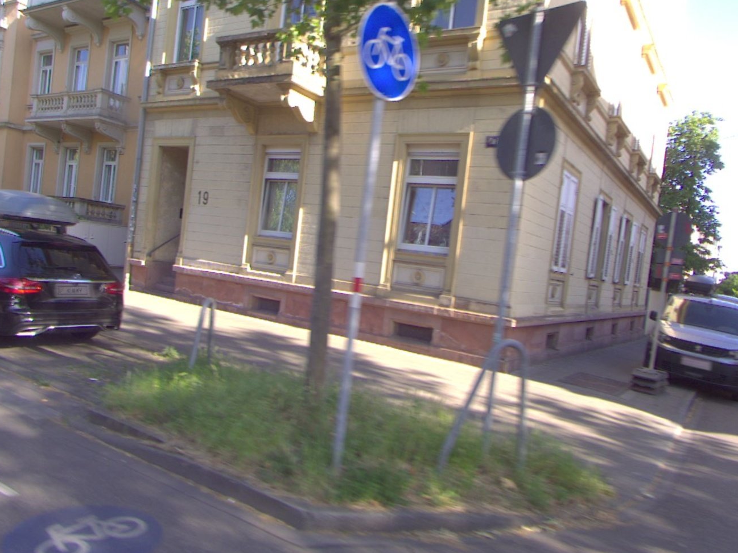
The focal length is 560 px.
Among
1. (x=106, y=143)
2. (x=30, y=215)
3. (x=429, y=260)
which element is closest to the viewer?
(x=30, y=215)

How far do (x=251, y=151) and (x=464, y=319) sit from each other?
5983 millimetres

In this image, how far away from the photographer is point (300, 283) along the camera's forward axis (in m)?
11.4

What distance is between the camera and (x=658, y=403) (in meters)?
8.55

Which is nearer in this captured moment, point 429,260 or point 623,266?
point 429,260

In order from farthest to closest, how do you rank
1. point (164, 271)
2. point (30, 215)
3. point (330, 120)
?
point (164, 271) → point (30, 215) → point (330, 120)

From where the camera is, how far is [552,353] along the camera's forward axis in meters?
11.2

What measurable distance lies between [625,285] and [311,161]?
452 inches

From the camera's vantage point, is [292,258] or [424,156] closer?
[424,156]

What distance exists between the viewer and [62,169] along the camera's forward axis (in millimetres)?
23207

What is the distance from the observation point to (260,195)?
1224 centimetres

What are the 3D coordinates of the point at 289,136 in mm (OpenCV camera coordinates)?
(-1649, -2813, 11713)

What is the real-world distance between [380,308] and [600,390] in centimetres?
394

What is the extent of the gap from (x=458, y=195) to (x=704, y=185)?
67.9 feet

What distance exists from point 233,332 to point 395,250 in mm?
3223

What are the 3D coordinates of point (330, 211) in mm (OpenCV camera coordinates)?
(-320, -514, 4627)

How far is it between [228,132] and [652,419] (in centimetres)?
998

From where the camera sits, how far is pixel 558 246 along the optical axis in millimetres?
11089

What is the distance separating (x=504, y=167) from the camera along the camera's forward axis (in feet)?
15.7

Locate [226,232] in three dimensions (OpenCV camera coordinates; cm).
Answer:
(-320, -96, 1262)

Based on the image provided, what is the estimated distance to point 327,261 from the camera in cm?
464

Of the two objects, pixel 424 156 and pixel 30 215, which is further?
pixel 424 156

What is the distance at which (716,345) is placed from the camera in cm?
1012
